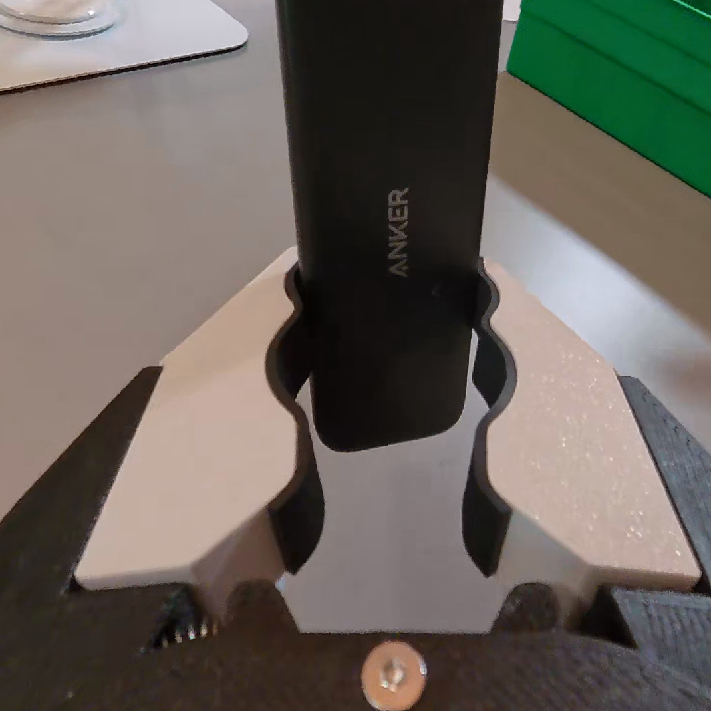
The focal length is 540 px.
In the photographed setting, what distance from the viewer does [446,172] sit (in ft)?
0.33

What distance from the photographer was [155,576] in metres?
0.07

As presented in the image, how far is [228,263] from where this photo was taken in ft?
0.87

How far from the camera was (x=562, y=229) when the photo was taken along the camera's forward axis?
318 millimetres

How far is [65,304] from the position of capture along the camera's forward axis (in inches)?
9.34

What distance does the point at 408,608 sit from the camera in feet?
0.61

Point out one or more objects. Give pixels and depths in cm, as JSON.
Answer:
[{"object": "black USB hub", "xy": [386, 88], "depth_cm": 9.1}, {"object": "green bin", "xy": [698, 88], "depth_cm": 32.8}, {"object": "white stand", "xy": [27, 26], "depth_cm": 34.7}, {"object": "grey table", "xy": [6, 261], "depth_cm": 24.6}]

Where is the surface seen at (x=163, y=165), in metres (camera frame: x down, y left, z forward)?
(-0.108, 0.104, 0.299)

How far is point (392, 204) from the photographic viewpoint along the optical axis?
0.10m

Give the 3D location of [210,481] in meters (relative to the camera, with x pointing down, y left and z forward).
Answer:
(0.016, 0.019, 0.077)

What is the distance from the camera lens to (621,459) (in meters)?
0.07
